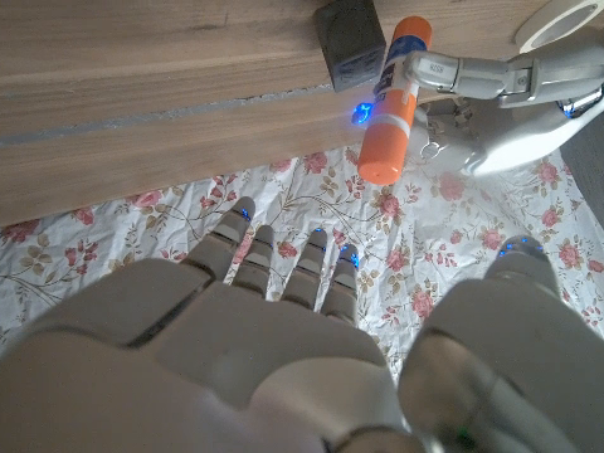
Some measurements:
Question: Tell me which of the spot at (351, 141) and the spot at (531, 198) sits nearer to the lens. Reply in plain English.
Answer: Between the spot at (351, 141) and the spot at (531, 198), the one more in the foreground is the spot at (351, 141).

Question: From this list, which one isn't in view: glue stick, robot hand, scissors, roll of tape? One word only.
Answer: Scissors

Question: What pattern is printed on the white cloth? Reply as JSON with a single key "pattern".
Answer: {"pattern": "floral"}

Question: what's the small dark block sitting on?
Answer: the wooden surface

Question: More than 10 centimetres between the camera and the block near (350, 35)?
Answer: yes

